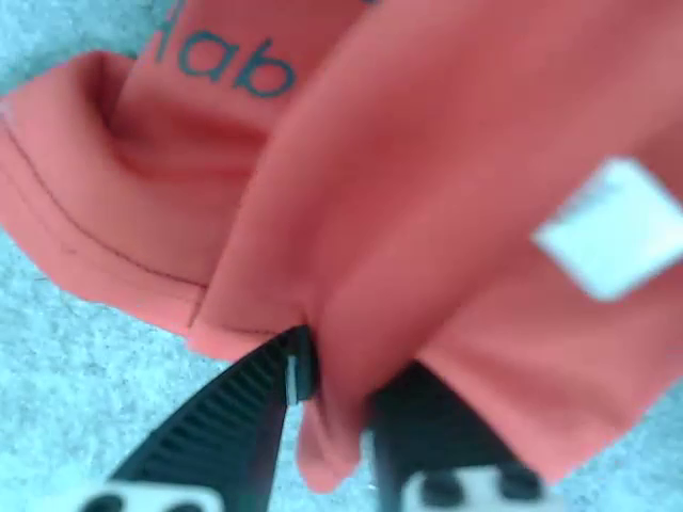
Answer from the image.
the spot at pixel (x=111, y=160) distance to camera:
12.5 cm
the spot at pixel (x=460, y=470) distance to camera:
7.9 cm
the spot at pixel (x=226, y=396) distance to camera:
10.1 cm
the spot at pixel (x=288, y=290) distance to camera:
13.5 cm
